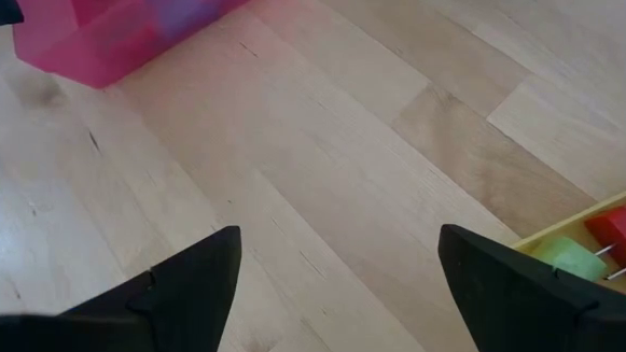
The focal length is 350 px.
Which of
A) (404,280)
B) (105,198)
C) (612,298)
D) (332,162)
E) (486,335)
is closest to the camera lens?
(612,298)

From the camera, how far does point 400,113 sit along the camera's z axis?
0.261 metres

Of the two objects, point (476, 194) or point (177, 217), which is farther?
point (177, 217)

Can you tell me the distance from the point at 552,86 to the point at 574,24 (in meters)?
0.050

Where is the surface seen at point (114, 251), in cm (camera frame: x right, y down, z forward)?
(-16.8, 6.4, 29.5)

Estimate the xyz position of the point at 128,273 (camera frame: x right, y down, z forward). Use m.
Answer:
(-0.152, 0.081, 0.286)

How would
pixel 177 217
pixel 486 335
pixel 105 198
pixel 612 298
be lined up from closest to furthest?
pixel 612 298, pixel 486 335, pixel 177 217, pixel 105 198

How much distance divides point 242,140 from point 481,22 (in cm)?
20.4

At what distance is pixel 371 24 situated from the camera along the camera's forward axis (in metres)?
0.287

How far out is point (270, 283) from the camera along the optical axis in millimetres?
252

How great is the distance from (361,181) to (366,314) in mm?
92

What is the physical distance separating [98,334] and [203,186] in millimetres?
250

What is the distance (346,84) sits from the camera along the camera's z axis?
0.279m

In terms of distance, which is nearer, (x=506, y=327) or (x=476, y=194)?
(x=506, y=327)

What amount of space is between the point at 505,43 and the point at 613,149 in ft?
0.326

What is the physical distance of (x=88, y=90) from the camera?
0.352m

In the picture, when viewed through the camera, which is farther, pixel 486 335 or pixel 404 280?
pixel 404 280

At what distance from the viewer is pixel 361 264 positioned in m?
0.240

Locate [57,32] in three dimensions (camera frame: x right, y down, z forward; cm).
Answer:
(-22.8, -12.8, 31.3)

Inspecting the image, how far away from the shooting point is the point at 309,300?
0.242 m

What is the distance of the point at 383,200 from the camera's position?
24.7 cm

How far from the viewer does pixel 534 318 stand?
0.220 feet

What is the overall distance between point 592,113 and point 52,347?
289 millimetres
